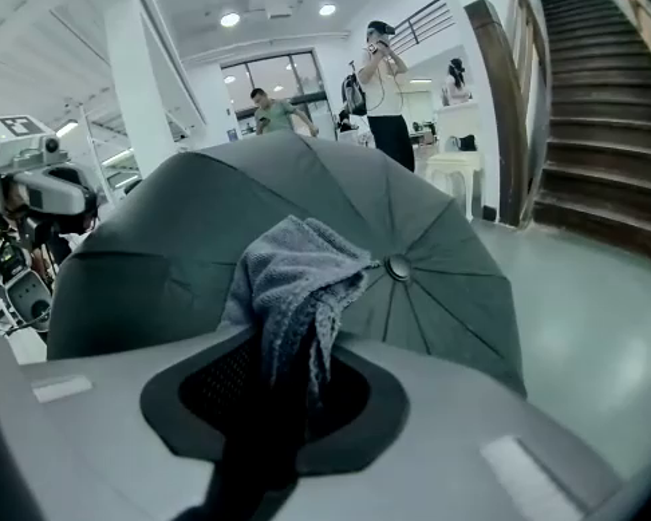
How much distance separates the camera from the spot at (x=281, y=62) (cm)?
Its depth is about 489 centimetres.

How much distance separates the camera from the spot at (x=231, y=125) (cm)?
Its depth is about 492 centimetres.

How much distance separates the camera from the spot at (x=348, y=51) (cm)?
Its depth is about 521 centimetres.

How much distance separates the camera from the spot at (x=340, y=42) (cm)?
Its depth is about 494 centimetres.

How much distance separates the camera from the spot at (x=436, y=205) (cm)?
Its depth is about 27 centimetres.

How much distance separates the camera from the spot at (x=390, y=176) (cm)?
Its depth is about 27 centimetres.

